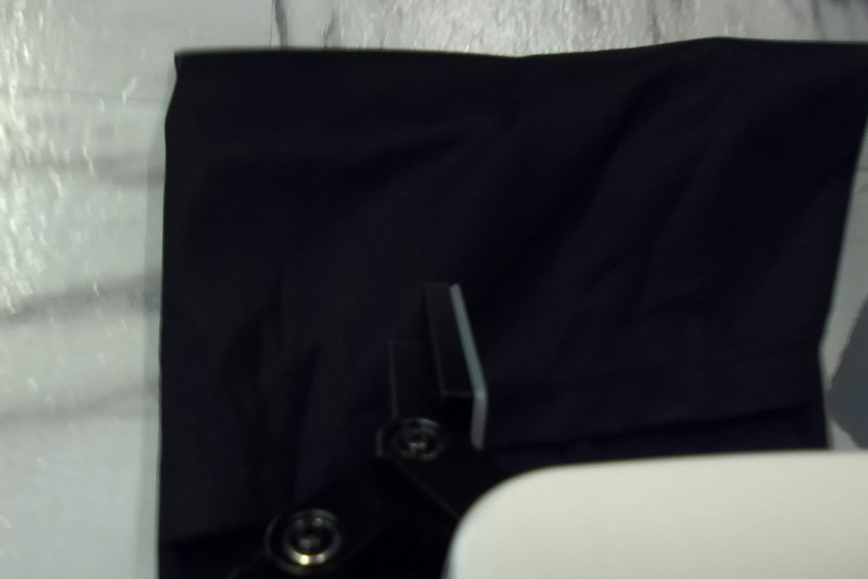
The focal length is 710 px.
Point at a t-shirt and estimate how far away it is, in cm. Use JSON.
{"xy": [538, 181], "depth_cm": 25.8}
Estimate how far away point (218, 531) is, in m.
0.237
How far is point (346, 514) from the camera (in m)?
0.100
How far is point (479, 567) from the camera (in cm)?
7.2
